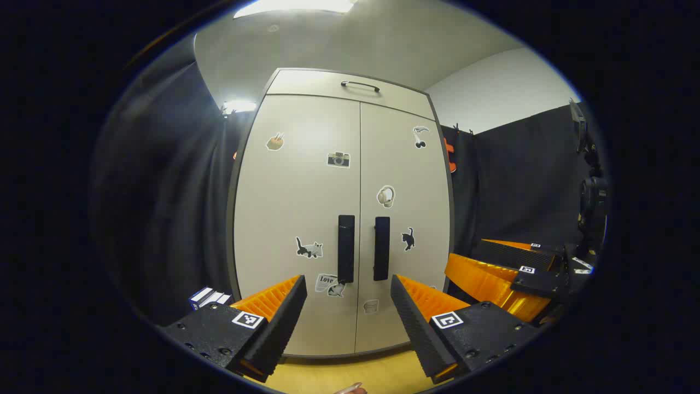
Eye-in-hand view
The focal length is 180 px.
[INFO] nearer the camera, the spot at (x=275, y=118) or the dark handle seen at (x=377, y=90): spot at (x=275, y=118)
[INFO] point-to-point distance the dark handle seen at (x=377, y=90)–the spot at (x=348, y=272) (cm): 53.4
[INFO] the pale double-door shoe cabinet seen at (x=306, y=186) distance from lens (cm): 32.8
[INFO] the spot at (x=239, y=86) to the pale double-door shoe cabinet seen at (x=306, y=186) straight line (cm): 227.6
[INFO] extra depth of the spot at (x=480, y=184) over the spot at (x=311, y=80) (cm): 63.3
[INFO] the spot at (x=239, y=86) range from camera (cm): 138.3
